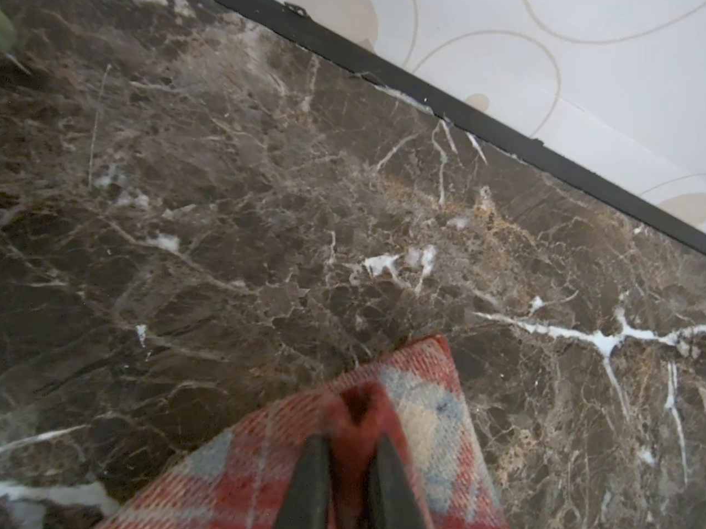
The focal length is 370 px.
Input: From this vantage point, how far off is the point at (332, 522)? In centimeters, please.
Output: 7.7 centimeters.
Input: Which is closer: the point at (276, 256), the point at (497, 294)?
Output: The point at (276, 256) is nearer the lens.
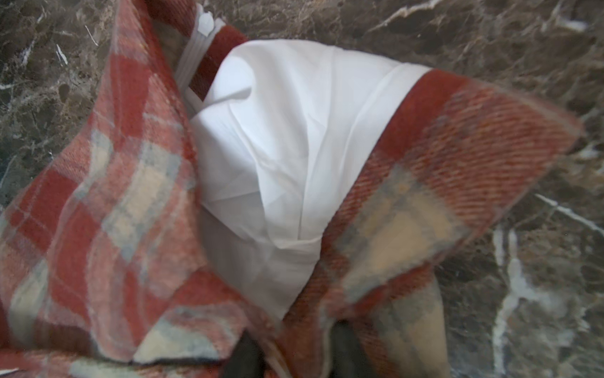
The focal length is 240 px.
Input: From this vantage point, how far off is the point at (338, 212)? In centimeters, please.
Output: 10.2 centimeters.
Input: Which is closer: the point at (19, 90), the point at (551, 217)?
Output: The point at (551, 217) is nearer the lens.
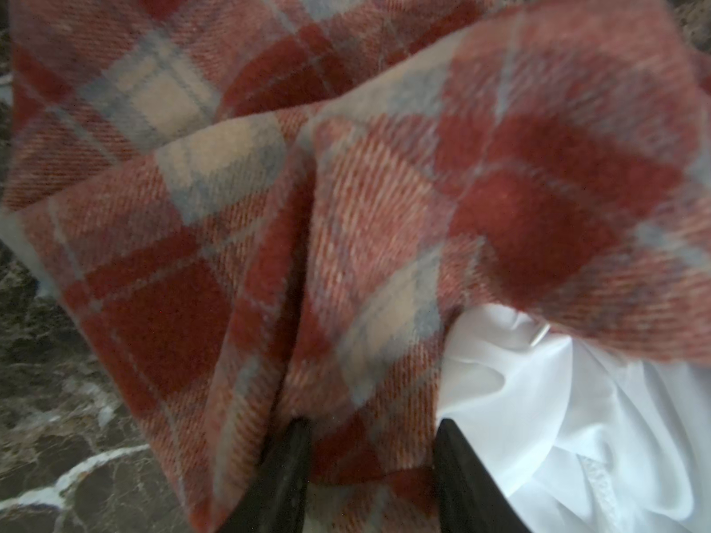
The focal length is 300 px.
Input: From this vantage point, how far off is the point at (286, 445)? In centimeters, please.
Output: 8.0 centimeters.
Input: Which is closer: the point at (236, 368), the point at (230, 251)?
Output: The point at (236, 368) is nearer the lens.
